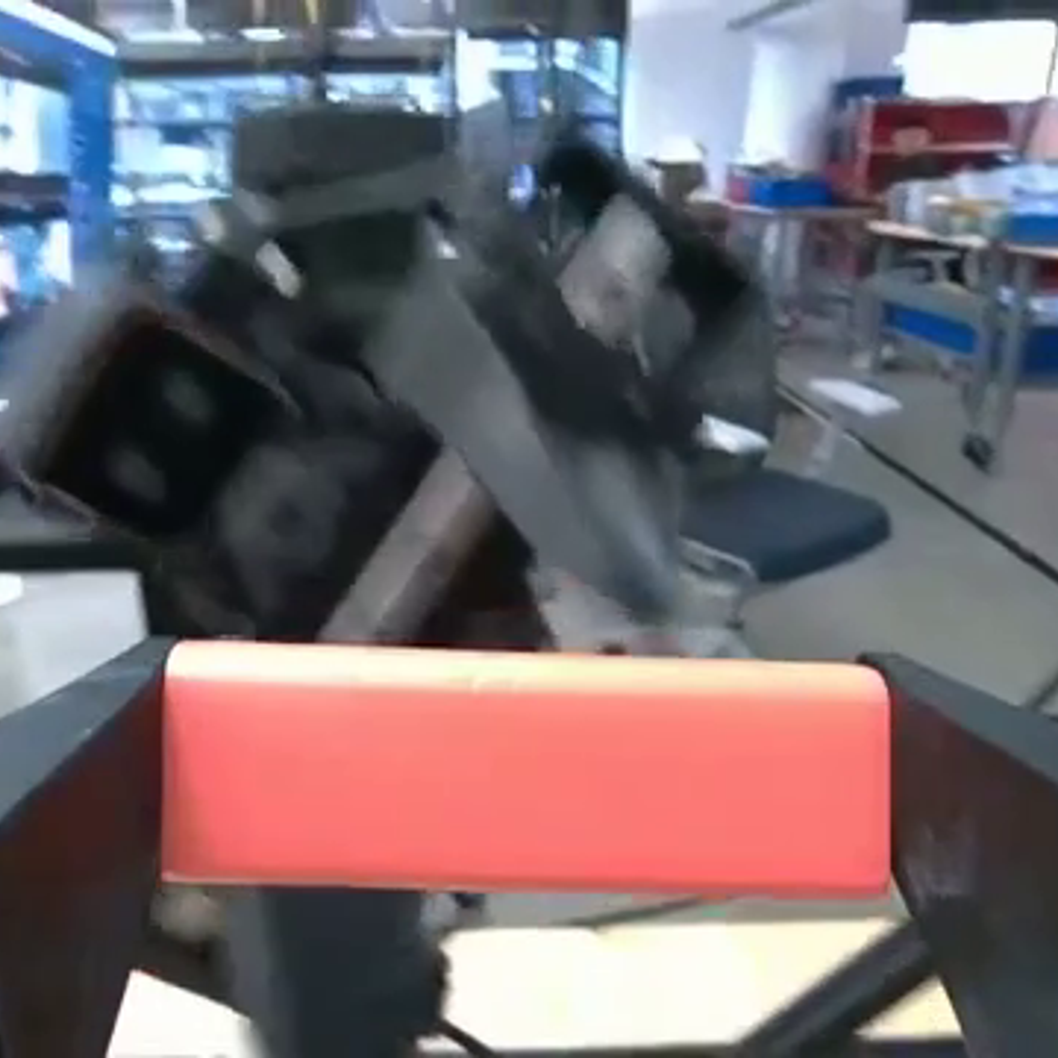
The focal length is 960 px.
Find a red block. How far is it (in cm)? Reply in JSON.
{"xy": [527, 771], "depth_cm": 9.3}
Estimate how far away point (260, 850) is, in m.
0.09
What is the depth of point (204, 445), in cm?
17.5
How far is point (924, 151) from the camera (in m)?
5.06
